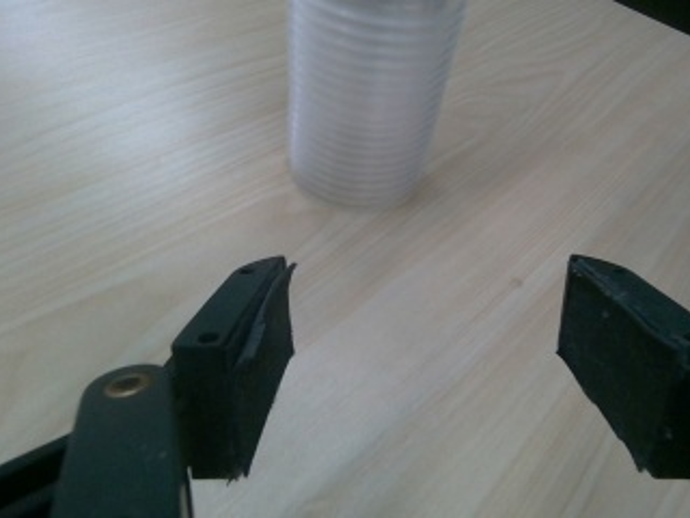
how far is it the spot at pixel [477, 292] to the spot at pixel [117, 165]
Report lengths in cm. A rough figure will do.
Around 18 centimeters.
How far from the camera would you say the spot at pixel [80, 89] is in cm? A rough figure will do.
Around 27 centimeters.
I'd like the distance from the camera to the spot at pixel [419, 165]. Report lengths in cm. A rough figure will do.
Around 23 centimeters.
